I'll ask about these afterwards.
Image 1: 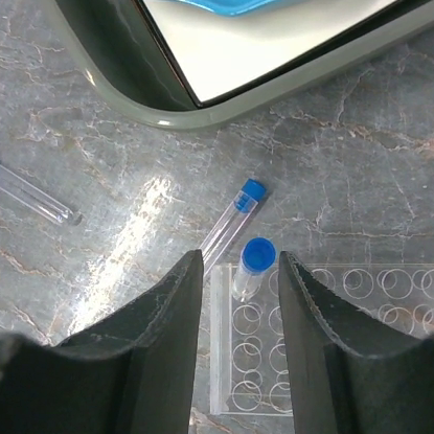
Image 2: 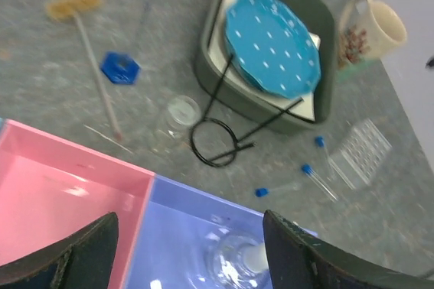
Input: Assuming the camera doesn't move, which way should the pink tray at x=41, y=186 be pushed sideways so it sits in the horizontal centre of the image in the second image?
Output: right
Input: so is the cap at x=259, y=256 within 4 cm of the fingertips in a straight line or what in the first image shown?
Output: yes
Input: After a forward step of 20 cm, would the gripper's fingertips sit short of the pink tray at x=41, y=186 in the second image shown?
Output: no
